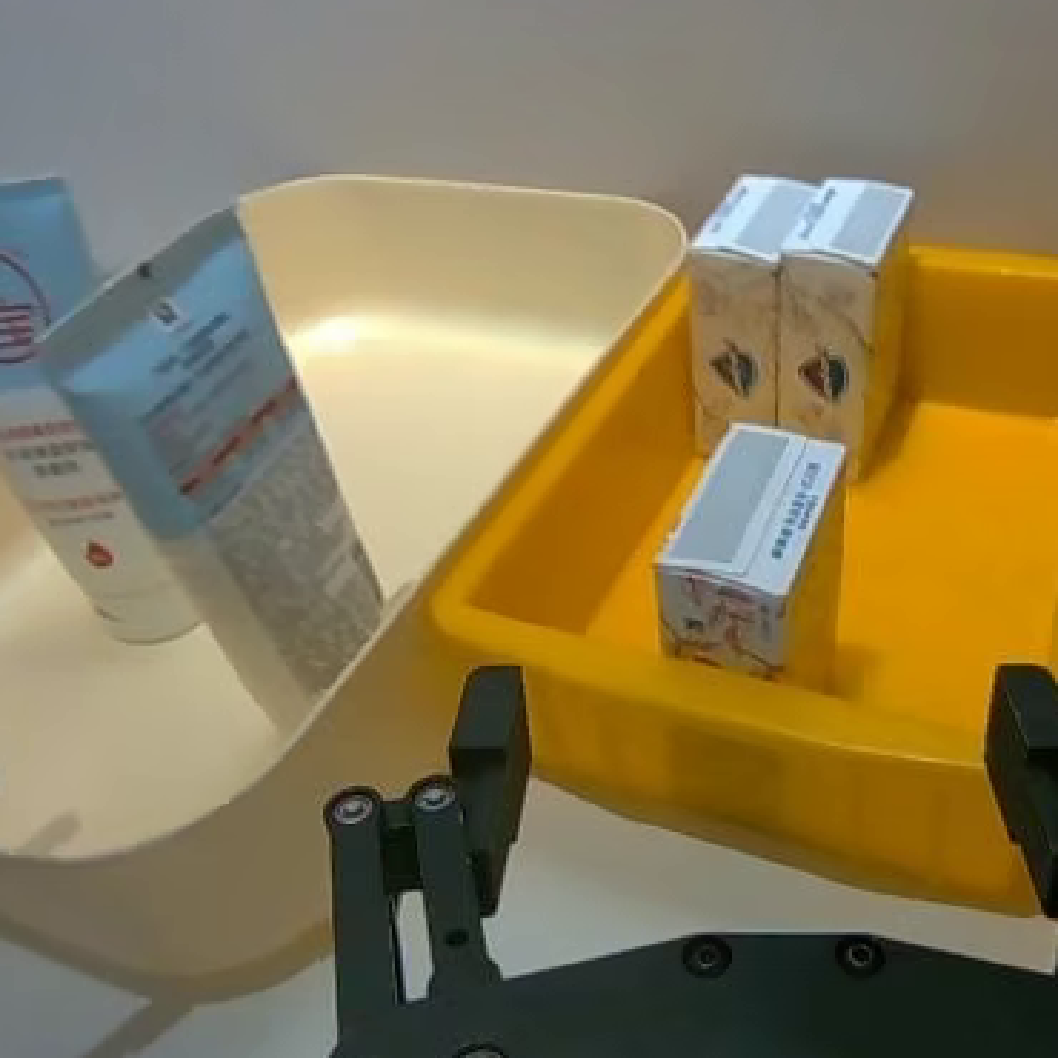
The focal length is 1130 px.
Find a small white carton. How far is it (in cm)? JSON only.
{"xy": [747, 570], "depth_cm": 27.7}
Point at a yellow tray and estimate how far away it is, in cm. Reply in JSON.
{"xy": [853, 782], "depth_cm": 29.5}
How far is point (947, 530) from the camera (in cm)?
42.8
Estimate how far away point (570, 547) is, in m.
0.383
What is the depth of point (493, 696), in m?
0.160
